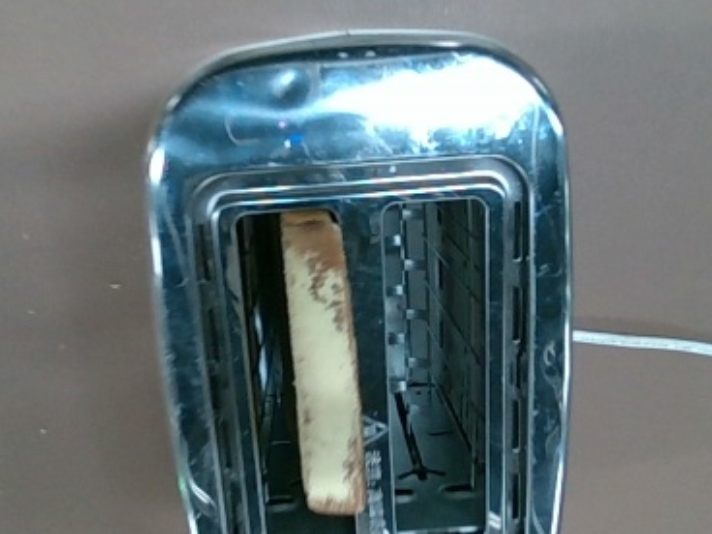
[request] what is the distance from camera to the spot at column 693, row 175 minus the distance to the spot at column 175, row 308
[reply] About 18.8 centimetres.
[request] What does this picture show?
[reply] A shiny metal toaster seen from above on a brownish surface, with a slice of bread in its left slot and its right slot empty.
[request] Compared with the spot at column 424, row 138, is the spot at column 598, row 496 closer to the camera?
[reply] No.
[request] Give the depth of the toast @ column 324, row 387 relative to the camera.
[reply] About 27.9 centimetres.
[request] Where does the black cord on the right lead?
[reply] The cord is white, not black.
